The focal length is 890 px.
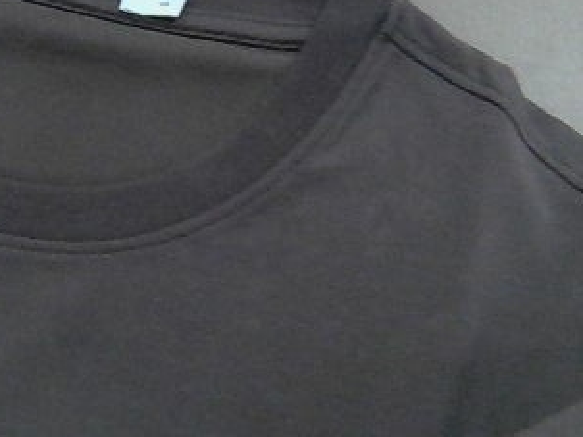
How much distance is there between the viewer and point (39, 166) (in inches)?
10.30

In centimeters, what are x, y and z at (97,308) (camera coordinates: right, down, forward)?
(-5.5, 2.6, 24.7)

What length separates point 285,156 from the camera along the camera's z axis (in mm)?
266

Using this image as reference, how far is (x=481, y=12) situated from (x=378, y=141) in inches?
2.21

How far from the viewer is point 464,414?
24.3 centimetres

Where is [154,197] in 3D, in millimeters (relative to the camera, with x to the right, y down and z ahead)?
(-40, -6, 259)

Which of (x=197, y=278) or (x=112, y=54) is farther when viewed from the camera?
(x=112, y=54)

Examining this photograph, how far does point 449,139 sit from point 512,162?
0.063ft

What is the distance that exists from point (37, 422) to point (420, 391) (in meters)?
0.10

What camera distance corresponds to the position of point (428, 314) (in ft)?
0.82

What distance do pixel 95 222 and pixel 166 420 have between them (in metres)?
0.06

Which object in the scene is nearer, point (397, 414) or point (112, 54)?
point (397, 414)

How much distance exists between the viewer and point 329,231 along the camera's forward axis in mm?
258

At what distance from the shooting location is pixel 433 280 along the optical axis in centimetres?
25.5

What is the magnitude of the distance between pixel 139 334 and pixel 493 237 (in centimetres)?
10.4

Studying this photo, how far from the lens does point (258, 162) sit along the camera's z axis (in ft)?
0.87

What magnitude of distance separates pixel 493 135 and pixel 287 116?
0.199 feet

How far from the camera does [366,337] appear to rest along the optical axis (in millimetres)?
249

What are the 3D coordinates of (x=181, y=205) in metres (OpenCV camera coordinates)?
(-0.032, -0.004, 0.259)

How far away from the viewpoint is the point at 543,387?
0.25m

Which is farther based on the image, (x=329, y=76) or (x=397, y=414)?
(x=329, y=76)
